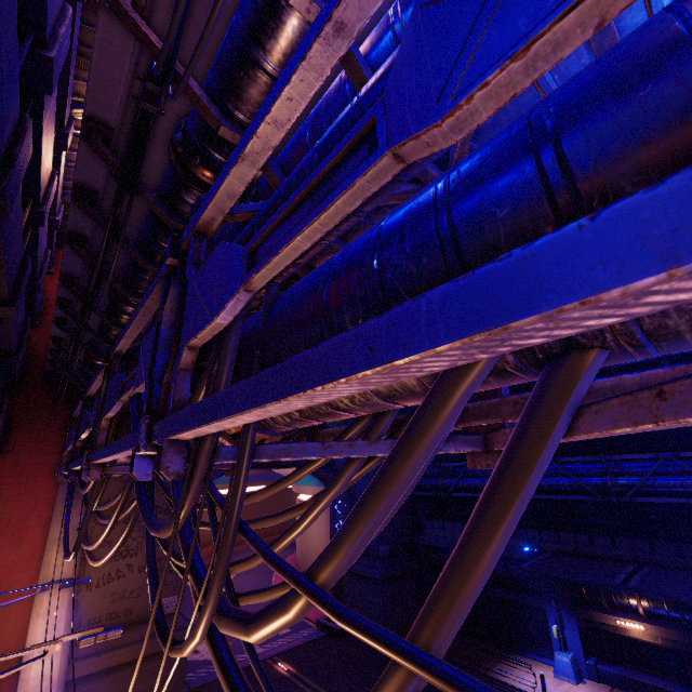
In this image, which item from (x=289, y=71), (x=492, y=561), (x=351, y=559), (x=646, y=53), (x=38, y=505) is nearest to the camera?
(x=646, y=53)

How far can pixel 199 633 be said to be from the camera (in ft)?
9.53

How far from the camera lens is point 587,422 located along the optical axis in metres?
1.53

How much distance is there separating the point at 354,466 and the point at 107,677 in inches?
735

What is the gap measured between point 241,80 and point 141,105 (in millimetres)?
2003

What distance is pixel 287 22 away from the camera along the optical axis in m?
3.10

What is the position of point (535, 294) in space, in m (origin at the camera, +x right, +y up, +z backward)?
(0.44, 0.12, -0.80)

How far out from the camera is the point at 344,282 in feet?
7.26

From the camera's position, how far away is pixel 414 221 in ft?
6.15

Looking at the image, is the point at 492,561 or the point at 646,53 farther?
the point at 492,561

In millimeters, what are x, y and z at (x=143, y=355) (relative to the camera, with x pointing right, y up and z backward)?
(-2735, -124, -4668)

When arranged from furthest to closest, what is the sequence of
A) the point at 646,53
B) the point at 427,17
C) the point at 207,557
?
1. the point at 207,557
2. the point at 427,17
3. the point at 646,53

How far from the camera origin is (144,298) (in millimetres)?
5316

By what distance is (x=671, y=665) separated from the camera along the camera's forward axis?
1599 centimetres

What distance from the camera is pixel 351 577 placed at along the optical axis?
25.2 m

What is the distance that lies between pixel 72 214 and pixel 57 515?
12.6m

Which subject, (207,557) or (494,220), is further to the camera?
(207,557)

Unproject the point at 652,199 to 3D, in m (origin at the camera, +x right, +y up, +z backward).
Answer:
(0.59, 0.28, -0.67)

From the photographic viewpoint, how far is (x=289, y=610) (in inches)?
95.3

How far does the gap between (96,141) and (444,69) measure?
5581 mm

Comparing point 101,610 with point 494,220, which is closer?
point 494,220

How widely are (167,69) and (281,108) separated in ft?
7.17

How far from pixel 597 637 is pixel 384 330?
1020 inches
